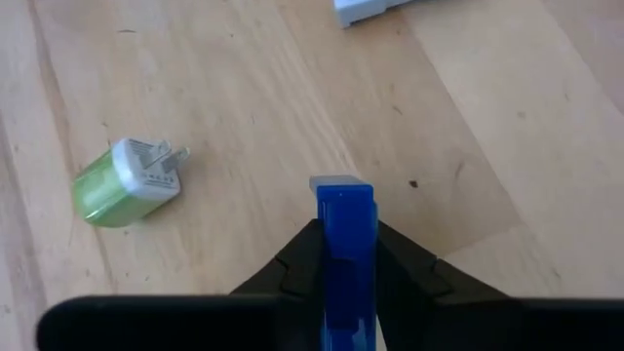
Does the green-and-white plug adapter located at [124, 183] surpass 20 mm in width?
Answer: yes
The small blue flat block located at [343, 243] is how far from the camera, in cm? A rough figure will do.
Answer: I'd estimate 9 cm.
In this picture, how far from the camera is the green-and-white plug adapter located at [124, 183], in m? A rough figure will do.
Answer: Depth: 0.14 m.
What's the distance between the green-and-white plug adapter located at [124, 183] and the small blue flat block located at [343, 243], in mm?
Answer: 102 mm
